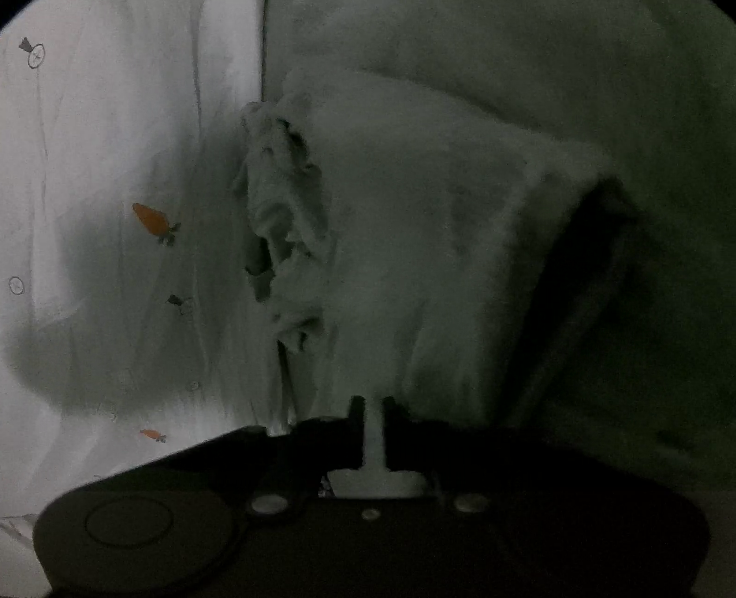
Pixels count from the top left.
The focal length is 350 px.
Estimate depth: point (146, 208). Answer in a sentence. It's about 12.1 inches away.
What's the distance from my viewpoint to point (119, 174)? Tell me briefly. Maybe 10.6 inches.
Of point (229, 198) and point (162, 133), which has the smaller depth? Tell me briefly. Looks like point (162, 133).
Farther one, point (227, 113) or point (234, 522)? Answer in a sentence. Point (227, 113) is more distant.
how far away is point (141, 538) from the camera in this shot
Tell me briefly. 1.5 inches.
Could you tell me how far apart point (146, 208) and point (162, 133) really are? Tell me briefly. Roughly 3.3 inches.
